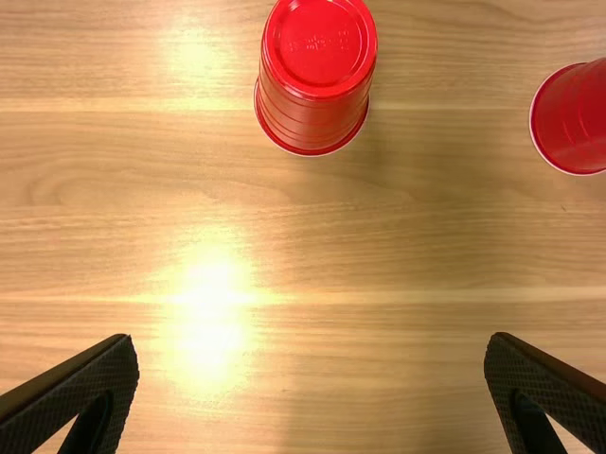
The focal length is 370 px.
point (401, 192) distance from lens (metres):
0.313
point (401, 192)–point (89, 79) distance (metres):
0.271
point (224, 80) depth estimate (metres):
0.301
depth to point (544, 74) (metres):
0.310
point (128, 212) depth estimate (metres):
0.306
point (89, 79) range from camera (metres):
0.297
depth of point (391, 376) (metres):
0.324
